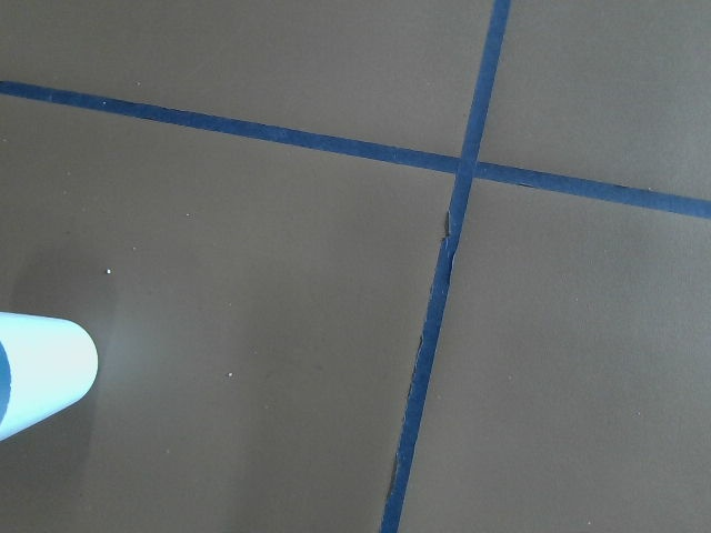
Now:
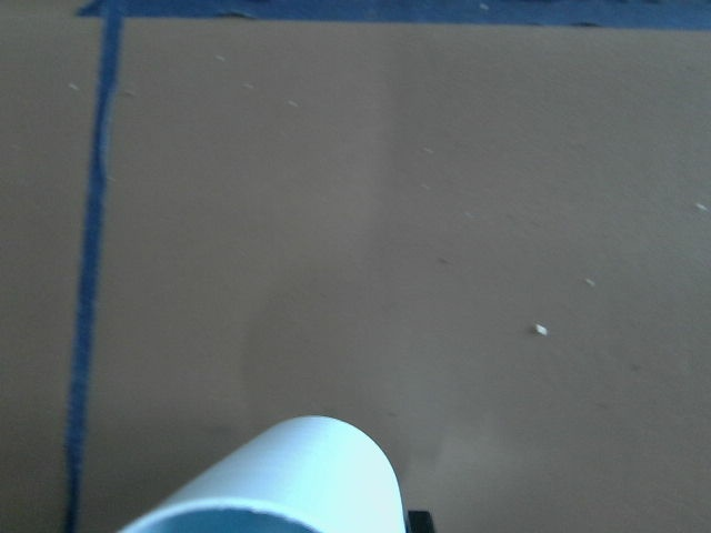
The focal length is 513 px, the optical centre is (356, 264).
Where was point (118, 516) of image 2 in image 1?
out of view
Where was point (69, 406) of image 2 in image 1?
out of view
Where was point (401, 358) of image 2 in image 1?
[41, 283]
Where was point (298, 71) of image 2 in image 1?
[9, 122]
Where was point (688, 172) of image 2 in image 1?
[183, 198]
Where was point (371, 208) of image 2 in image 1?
[36, 200]
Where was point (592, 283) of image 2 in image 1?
[136, 250]
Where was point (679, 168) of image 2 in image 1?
[180, 195]
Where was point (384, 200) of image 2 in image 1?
[44, 197]
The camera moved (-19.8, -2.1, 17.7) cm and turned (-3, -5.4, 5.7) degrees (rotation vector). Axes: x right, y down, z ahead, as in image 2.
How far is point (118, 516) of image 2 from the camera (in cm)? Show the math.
In image 1: out of view, so can't triangulate
Estimated depth ~ 22.4 cm
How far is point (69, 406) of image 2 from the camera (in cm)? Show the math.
In image 1: out of view, so can't triangulate
Estimated depth ~ 22.9 cm
